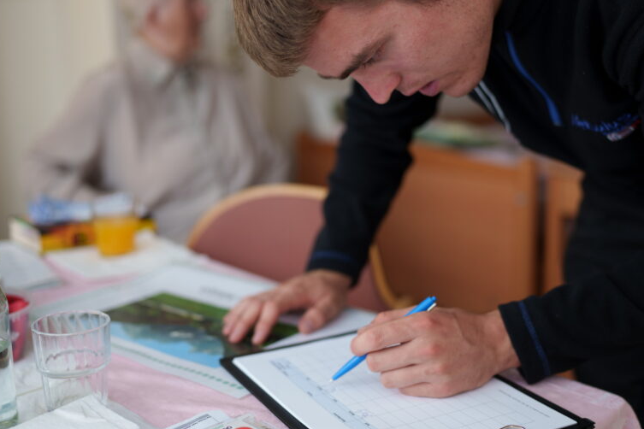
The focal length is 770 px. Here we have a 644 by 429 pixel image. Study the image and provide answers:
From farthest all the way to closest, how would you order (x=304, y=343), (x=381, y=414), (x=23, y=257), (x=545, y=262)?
(x=545, y=262) → (x=23, y=257) → (x=304, y=343) → (x=381, y=414)

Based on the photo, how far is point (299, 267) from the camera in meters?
1.55

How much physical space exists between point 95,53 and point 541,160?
1616 millimetres

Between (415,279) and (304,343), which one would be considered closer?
(304,343)

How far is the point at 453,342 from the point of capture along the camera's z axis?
816 mm

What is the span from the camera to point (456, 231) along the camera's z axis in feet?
8.95

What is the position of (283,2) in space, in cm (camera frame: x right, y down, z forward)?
(-4, -22, 78)

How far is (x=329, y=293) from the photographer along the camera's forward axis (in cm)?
109

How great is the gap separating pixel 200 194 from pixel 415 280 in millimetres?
910

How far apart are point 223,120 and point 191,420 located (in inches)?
77.9

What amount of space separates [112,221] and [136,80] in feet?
3.86

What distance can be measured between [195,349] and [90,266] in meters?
0.46

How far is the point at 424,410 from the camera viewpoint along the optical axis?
2.55 feet

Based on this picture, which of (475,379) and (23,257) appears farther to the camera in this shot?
(23,257)

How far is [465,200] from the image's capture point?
2660mm

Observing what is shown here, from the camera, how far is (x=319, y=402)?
797mm

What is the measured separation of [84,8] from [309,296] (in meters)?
2.08

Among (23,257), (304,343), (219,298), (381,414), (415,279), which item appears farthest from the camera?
(415,279)

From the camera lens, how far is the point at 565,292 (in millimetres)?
856

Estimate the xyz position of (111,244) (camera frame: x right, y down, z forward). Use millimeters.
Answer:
(-385, 55, 1419)

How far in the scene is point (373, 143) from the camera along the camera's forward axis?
1.27 metres

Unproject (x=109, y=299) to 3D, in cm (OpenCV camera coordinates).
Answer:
(-32, 13, 117)

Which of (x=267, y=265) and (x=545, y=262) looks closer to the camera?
(x=267, y=265)
